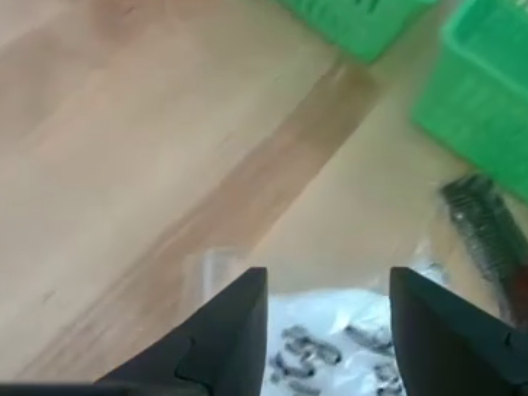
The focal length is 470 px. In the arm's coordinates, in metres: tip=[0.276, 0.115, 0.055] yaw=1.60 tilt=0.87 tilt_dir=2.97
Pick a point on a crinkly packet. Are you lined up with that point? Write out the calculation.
Crinkly packet: at (332, 370)
Going straight down, the gripper lands at: (300, 322)
Offset right in the image ~ 0.011 m
Offset up in the image ~ -0.013 m
Image right, in the arm's axes = (cos(yaw), sin(yaw)) = (cos(1.60), sin(1.60)) = (-0.029, 1.000)
Image up, in the arm's axes = (-sin(yaw), cos(yaw)) = (-1.000, -0.029)
Move = offset right * image right + offset up * image up = 0.011 * (-0.029, 1.000) + (-0.013) * (-1.000, -0.029) = (0.013, 0.011) m
Target = tip + move = (0.276, 0.115) + (0.013, 0.011) = (0.289, 0.126) m
Length of the move = sqrt(0.013**2 + 0.011**2) = 0.017 m
Lined up (within 0.02 m)? 0.017 < 0.02, so yes
